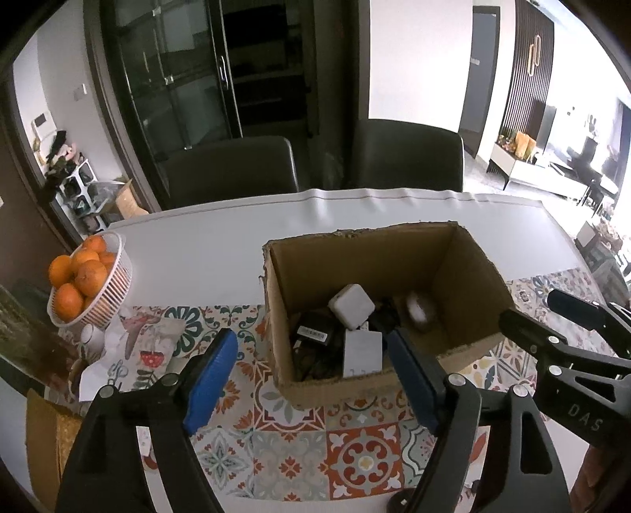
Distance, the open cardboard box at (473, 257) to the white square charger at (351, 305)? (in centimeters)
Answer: 15.9 cm
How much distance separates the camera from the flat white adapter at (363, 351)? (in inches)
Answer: 10.9 in
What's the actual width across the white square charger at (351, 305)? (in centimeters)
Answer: 4.7 cm
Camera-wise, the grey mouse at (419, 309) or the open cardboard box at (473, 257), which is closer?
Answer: the open cardboard box
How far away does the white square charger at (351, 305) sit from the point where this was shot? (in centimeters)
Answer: 28.9 cm
